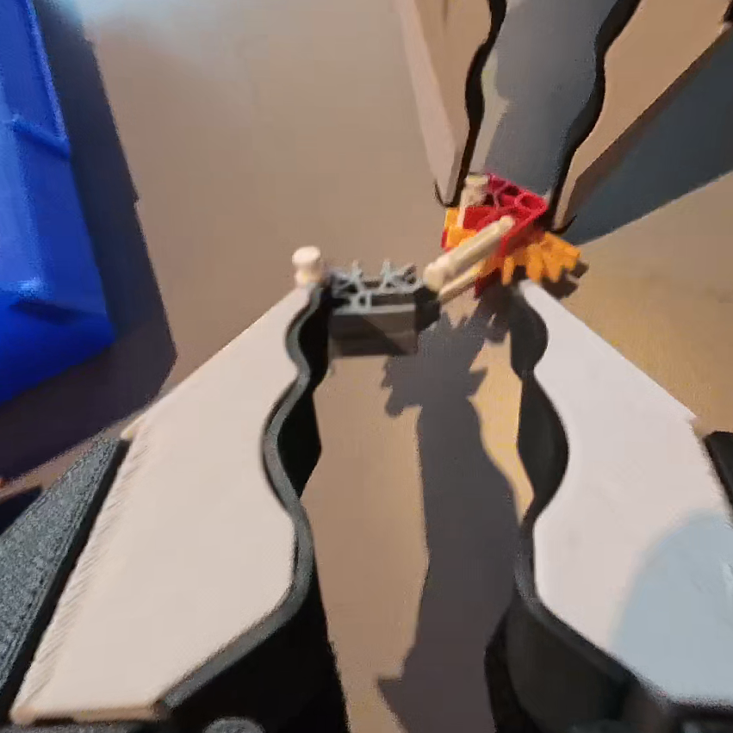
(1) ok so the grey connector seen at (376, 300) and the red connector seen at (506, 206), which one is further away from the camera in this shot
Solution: the red connector
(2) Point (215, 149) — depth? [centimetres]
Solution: ~25.2 cm
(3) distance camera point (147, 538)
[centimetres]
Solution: ~8.1 cm
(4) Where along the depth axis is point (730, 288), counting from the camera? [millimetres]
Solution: ~172 mm
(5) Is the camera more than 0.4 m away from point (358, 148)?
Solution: no
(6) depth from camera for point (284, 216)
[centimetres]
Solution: ~23.3 cm
